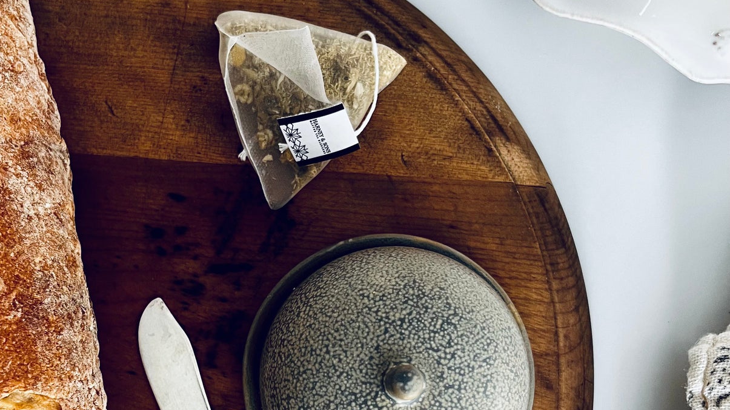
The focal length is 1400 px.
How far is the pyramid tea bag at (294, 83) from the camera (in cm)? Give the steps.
Endpoints: (278, 16), (278, 208)
True size ≈ 6.3 cm
Size in the image = 208 − 16 = 192 px
Depth = focal length × true size / size in the image = 1400 × 6.3 / 192 = 45.9 cm
